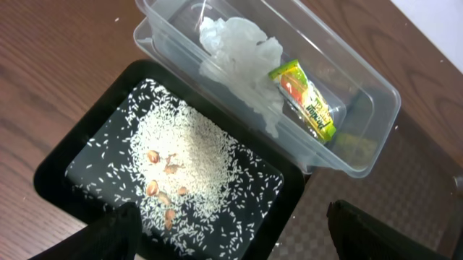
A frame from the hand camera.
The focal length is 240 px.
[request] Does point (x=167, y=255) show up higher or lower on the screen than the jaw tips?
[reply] lower
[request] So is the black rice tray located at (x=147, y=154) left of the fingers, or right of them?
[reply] left
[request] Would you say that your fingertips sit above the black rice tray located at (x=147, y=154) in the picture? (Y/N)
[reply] N
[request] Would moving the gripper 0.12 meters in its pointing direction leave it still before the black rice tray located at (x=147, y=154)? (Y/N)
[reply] Y
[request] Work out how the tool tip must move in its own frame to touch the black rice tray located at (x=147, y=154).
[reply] left by 0.110 meters, then down by 0.088 meters, then forward by 0.185 meters
